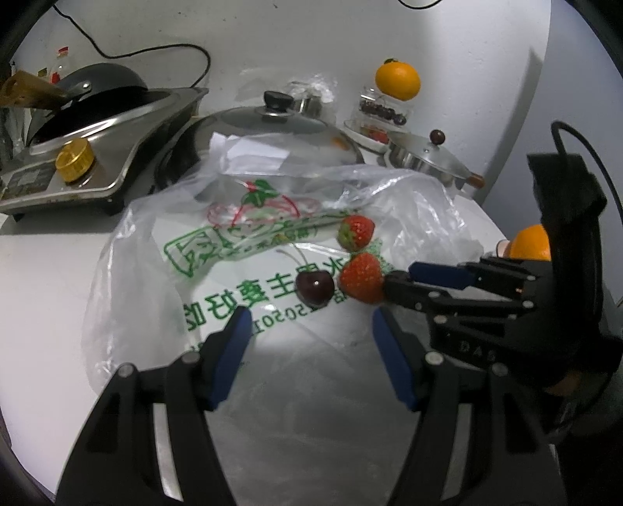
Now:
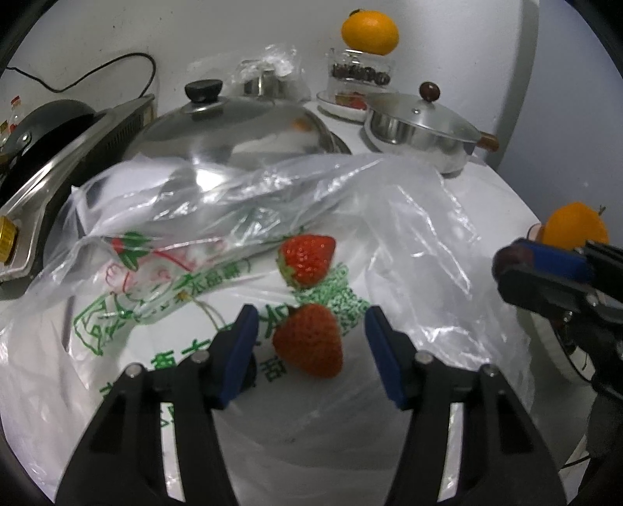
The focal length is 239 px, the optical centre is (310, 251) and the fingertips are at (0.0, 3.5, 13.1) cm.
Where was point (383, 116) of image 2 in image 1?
[401, 150]
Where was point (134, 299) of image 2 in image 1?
[235, 235]
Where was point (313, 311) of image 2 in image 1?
[367, 257]
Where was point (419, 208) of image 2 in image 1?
[431, 207]
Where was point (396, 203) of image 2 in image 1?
[417, 202]
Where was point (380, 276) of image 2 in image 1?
[401, 250]
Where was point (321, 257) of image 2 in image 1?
[369, 230]
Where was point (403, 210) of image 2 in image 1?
[421, 207]
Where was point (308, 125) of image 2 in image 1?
[346, 146]
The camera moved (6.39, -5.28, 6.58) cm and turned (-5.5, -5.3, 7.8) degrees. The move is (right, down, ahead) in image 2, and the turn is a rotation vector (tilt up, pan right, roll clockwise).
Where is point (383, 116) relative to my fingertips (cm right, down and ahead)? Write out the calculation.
In image 1: (401, 150)
Lens distortion: too large to triangulate
Estimated depth ≈ 23.3 cm
Right of the camera ≈ 8.4 cm
Down from the camera ≈ -15.4 cm
Offset = (right, down, depth) − fingertips = (8.4, -15.4, 23.3) − (0.0, 3.5, 13.1) = (8.4, -18.9, 10.2) cm
Between the fingers? no
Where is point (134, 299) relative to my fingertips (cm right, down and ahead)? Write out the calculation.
In image 1: (235, 235)
Lens distortion: too large to triangulate
Estimated depth ≈ 11.7 cm
Right of the camera ≈ -10.9 cm
Down from the camera ≈ 3.0 cm
Offset = (right, down, depth) − fingertips = (-10.9, 3.0, 11.7) − (0.0, 3.5, 13.1) = (-10.9, -0.5, -1.4) cm
Between the fingers? no
